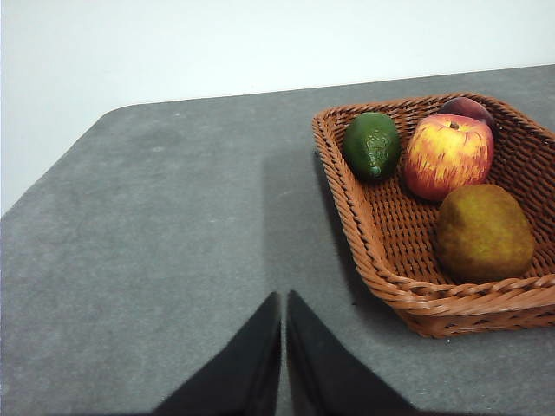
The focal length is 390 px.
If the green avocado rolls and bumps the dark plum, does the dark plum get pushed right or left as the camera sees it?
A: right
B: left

A

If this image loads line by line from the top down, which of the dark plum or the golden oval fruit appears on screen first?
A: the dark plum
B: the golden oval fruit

A

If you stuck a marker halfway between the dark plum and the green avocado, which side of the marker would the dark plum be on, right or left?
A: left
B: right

B

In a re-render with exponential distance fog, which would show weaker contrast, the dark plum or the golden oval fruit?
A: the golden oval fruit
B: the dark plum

B

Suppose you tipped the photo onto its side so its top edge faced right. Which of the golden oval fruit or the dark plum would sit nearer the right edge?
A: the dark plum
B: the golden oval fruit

A

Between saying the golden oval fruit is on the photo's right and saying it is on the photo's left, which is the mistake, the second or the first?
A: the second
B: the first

A

